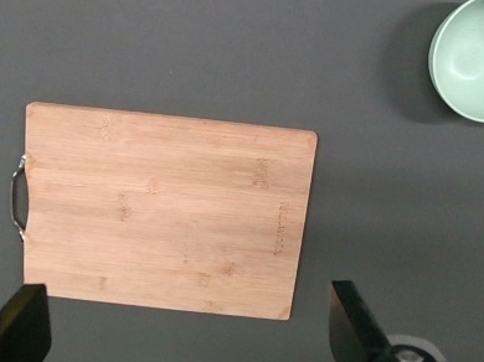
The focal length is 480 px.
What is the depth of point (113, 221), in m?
0.568
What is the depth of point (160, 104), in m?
0.549
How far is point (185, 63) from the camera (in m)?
0.539
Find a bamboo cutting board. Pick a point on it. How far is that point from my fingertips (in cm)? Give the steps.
Where the fingertips would meet: pixel (190, 313), depth ≈ 16.4 cm
Bamboo cutting board: pixel (160, 212), depth ≈ 56.4 cm
Forward = object depth - fingertip depth = 56.4 - 16.4 = 40.0 cm
Right of the fingertips ≈ -6.0 cm
Down from the fingertips ≈ 3.3 cm
Straight-line distance = √(forward² + right² + down²) = √(40.0² + (-6.0)² + 3.3²) = 40.6 cm
